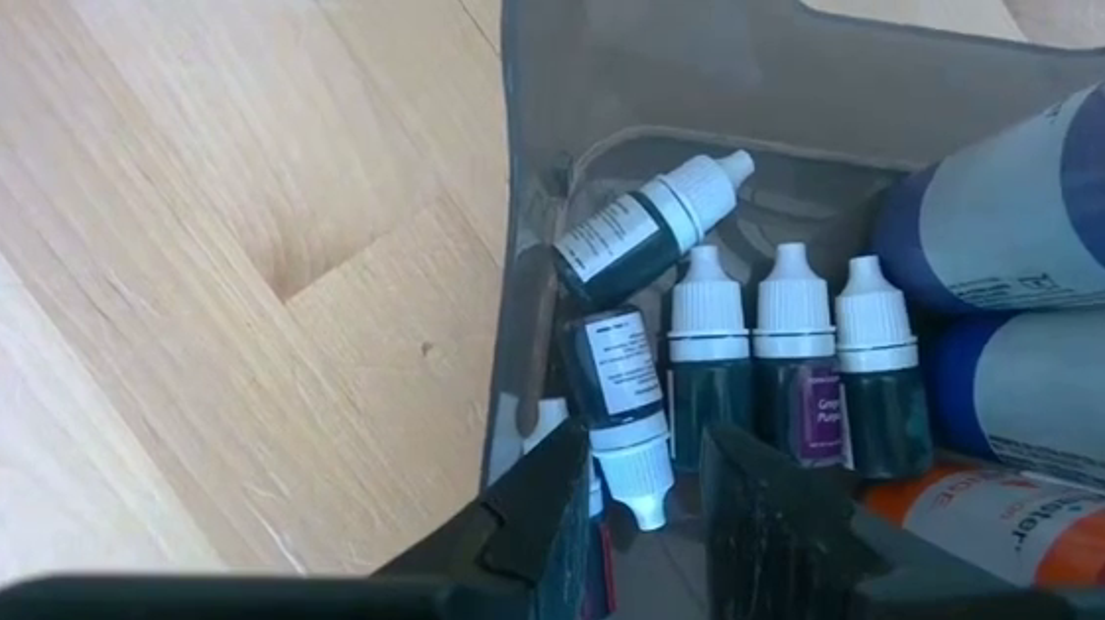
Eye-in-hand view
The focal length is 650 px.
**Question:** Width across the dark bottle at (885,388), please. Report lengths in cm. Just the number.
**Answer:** 1.5

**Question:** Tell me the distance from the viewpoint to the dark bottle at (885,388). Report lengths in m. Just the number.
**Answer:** 0.133

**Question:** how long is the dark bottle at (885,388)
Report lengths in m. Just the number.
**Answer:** 0.048

